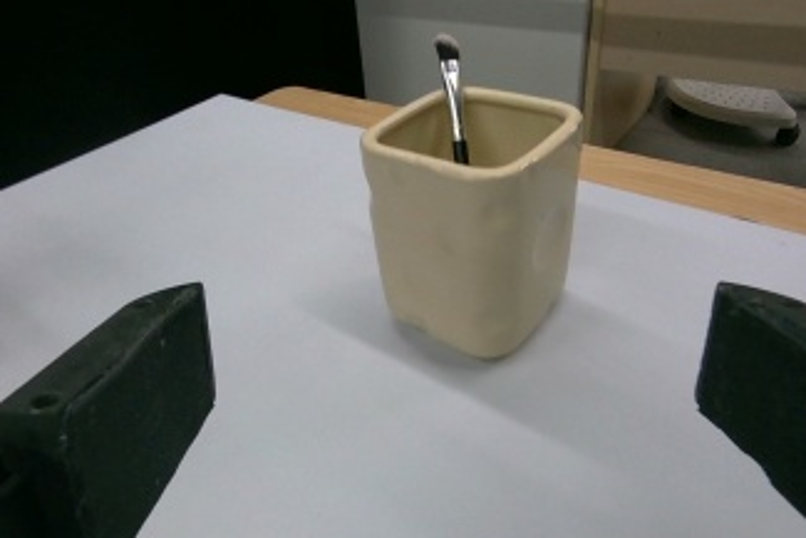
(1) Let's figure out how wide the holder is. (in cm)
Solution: approximately 9.5 cm
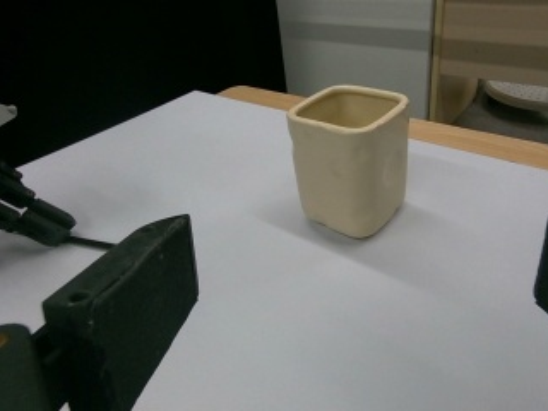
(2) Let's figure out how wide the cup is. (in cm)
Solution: approximately 9.6 cm
